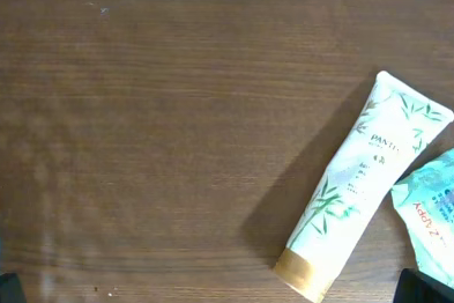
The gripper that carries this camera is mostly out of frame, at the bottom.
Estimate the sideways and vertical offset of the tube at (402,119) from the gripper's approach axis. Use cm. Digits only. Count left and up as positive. -16.9, -4.2
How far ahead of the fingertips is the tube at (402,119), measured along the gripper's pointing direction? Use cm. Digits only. 24.3
